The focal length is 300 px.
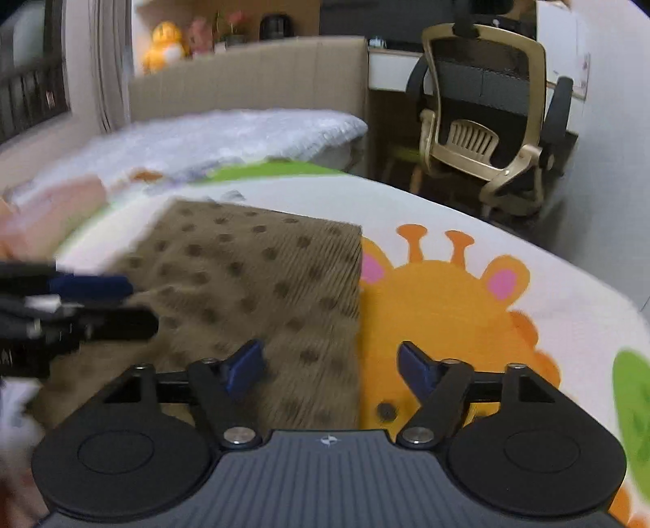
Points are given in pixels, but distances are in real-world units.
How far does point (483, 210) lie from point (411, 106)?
0.552m

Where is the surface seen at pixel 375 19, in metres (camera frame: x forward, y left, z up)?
(1.065, -0.228, 1.261)

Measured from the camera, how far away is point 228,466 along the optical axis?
0.046 m

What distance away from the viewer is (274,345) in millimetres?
153

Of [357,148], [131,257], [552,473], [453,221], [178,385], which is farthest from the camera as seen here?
[357,148]

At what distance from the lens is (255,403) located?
11.9 cm

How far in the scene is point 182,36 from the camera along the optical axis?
4.300 feet

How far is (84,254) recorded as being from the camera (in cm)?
28.9

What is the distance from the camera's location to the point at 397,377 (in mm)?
179

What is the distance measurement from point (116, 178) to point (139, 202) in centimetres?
32.1

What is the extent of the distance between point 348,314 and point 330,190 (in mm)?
221

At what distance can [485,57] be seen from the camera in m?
0.687

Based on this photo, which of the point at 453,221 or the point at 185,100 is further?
the point at 185,100

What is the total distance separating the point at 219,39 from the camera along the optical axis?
47.02 inches

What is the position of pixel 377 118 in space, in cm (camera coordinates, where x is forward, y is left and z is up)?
(122.6, -21.9, 71.9)

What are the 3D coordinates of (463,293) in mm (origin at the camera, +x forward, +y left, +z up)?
(226, -107, -13)

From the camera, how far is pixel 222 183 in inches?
14.79

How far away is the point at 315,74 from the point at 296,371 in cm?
122.7

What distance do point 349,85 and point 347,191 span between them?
925 mm

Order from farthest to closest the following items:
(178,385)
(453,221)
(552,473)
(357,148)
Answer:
(357,148) > (453,221) > (178,385) > (552,473)

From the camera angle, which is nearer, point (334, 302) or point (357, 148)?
point (334, 302)

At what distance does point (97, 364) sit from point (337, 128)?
0.902 m

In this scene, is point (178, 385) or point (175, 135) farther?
point (175, 135)
